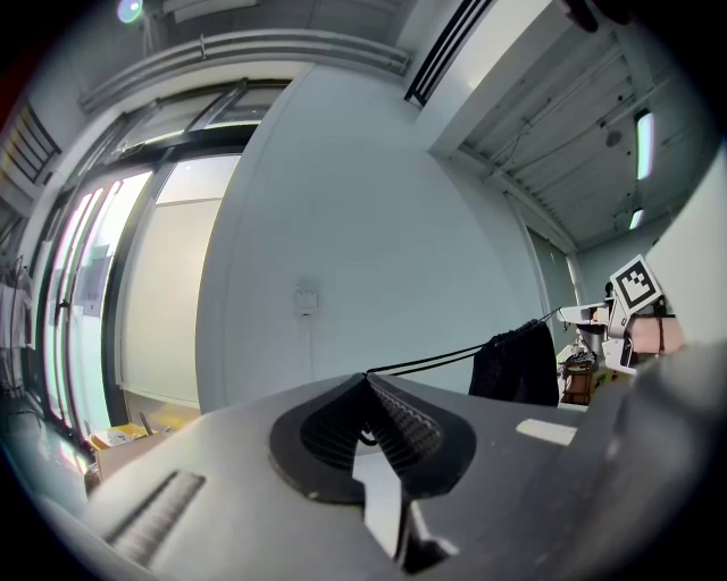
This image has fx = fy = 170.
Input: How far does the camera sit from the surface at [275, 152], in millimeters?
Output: 689
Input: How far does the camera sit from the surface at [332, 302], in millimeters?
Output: 605
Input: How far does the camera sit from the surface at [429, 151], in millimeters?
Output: 1074
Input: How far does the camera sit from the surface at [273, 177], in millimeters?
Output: 653
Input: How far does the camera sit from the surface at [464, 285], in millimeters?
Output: 818
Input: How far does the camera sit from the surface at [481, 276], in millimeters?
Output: 882
